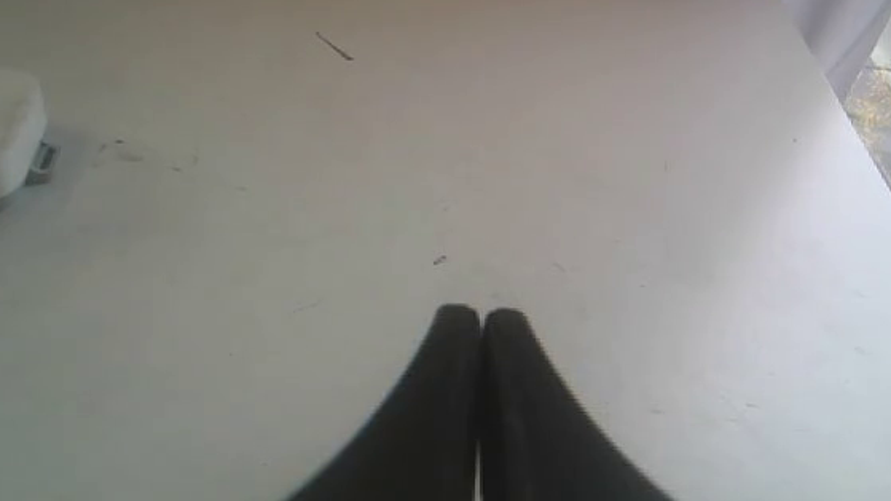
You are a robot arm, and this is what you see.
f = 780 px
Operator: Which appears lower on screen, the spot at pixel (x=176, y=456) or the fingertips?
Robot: the spot at pixel (x=176, y=456)
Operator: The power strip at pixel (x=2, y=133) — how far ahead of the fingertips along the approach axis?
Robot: approx. 196 millimeters
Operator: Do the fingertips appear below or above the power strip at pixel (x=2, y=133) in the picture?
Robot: below
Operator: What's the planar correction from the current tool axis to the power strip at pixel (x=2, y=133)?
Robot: 187 millimeters left; 32 millimeters down
